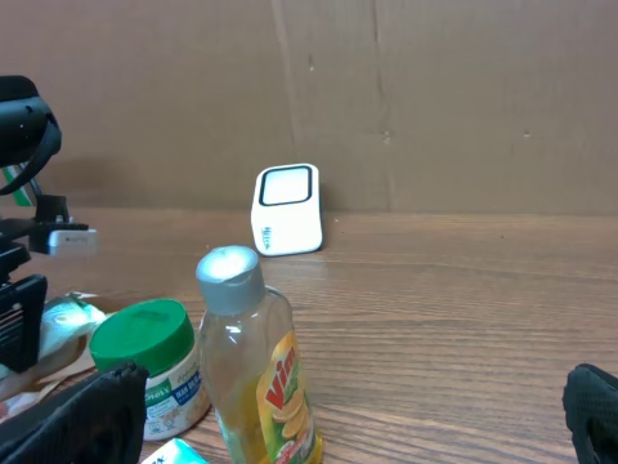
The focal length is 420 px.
Q1. If the jar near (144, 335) were shoved to the right across the picture, would it head toward the middle or the edge?
A1. the middle

Q2. Explaining to a person looking back at the camera: is the bottle near (247, 346) on their right or left relative to the jar?
A2. left

